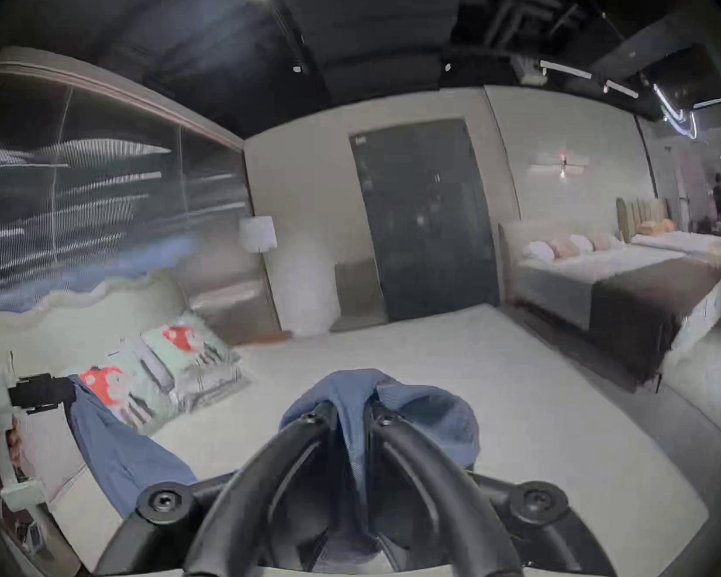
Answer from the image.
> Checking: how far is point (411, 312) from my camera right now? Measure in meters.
2.967
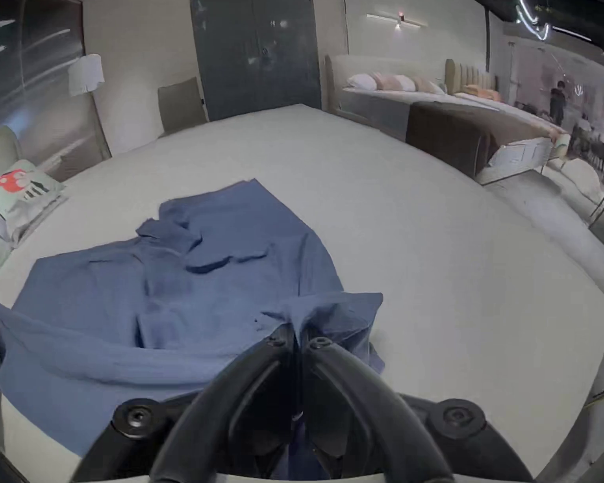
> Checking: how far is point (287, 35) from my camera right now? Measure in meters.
1.887
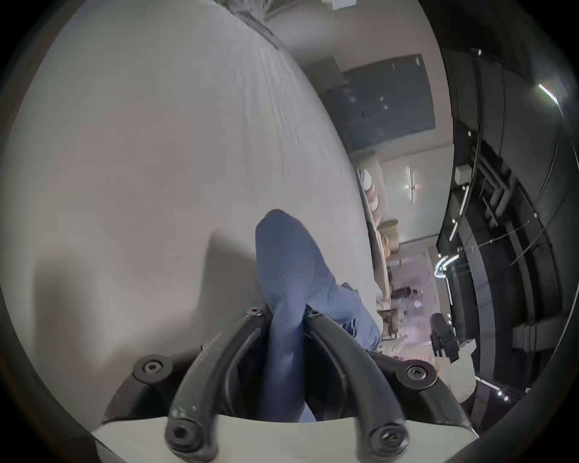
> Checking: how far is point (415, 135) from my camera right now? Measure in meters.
2.292
